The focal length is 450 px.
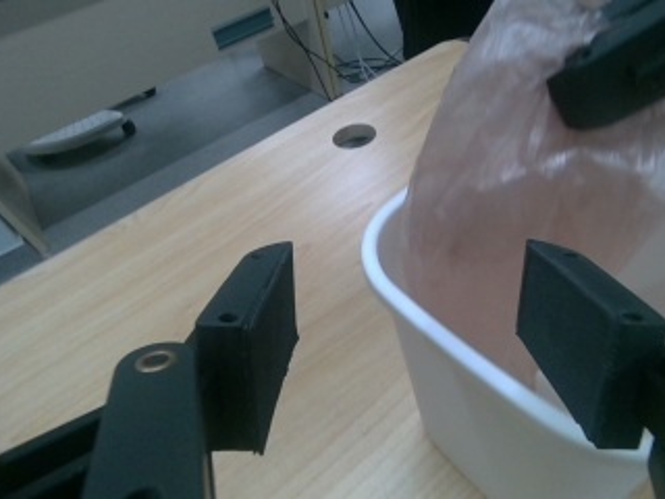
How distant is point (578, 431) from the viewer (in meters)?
0.091

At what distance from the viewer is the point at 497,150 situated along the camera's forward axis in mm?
130

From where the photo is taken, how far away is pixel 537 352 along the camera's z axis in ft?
0.294

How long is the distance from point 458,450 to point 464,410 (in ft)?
0.201

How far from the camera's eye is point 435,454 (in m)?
0.258

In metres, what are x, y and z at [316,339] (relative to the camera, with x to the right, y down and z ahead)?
(-0.011, 0.066, 0.331)

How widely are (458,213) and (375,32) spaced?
6.922ft

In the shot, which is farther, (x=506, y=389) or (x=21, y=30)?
(x=21, y=30)

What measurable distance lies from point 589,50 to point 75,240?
5.613 ft

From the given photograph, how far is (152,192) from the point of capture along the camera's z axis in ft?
5.423

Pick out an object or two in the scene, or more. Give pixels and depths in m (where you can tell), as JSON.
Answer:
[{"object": "thin pink plastic bag", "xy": [535, 196], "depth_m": 0.132}, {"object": "small white bin", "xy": [462, 383]}]

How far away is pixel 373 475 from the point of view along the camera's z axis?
0.258m

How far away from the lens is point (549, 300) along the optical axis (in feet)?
0.277

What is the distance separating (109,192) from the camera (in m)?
1.712

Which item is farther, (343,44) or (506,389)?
(343,44)

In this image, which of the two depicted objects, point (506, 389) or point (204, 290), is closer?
point (506, 389)

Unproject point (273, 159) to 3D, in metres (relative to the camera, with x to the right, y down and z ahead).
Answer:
(-0.065, -0.102, 0.511)

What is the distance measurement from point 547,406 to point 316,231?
1.029ft
